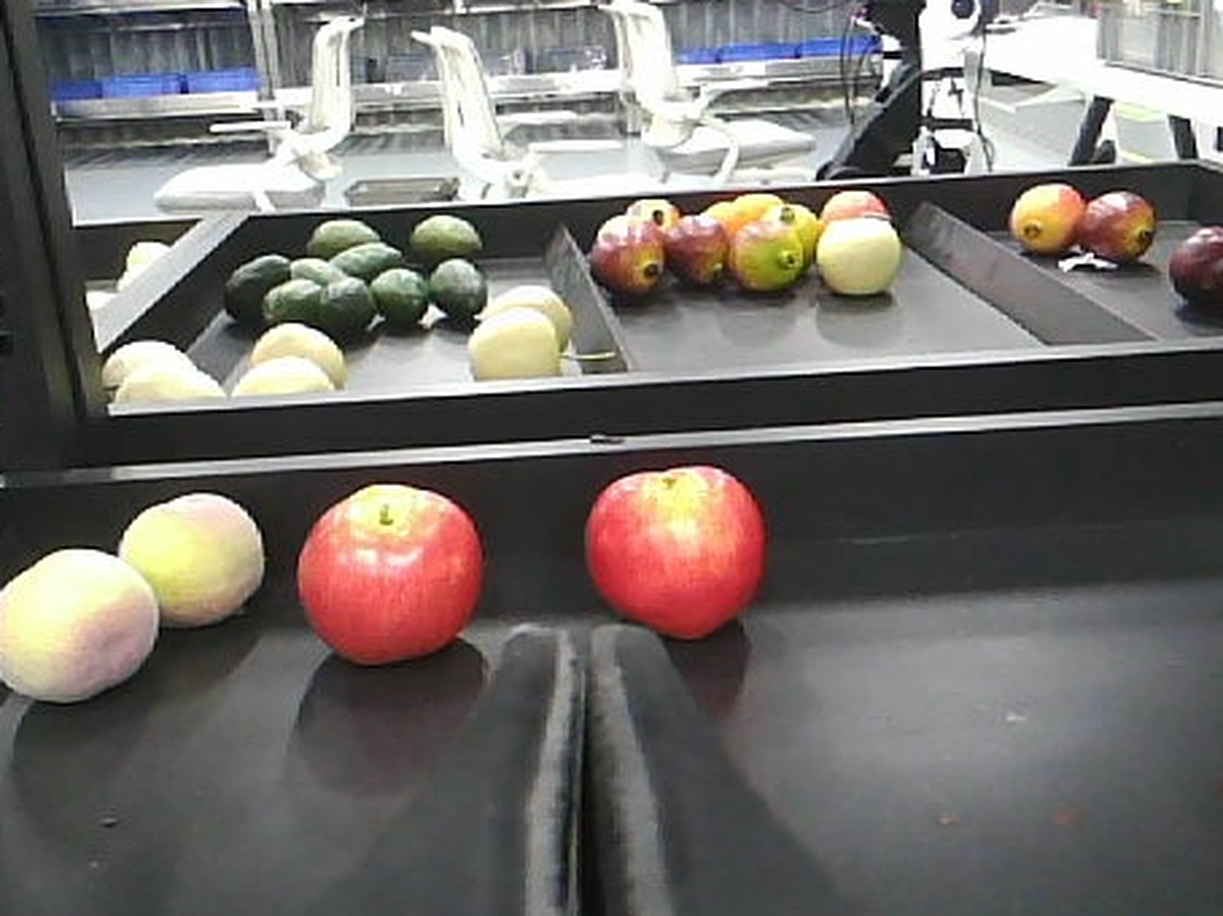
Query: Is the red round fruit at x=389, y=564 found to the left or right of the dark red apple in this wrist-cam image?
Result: Left
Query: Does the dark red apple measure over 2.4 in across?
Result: Yes
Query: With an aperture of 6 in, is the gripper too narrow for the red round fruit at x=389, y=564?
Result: No
